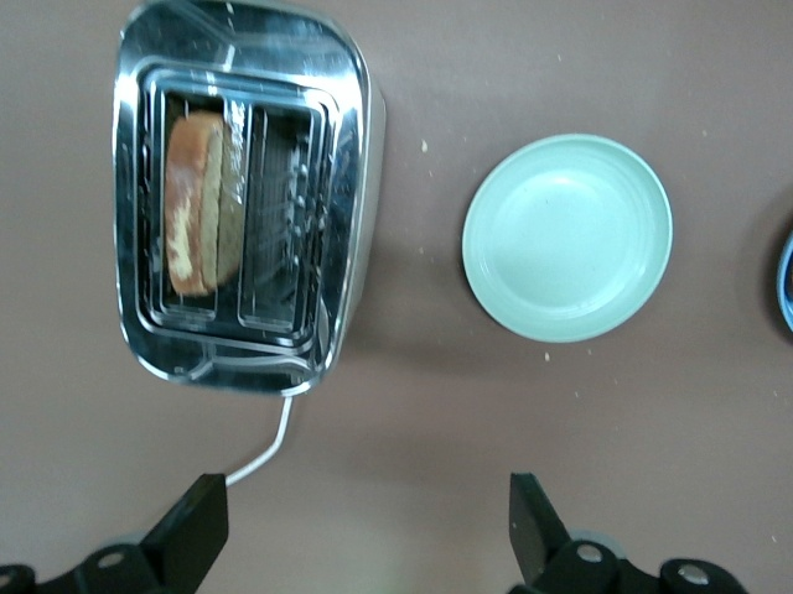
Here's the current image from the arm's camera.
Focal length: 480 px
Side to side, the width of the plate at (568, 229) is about twenty centimetres.
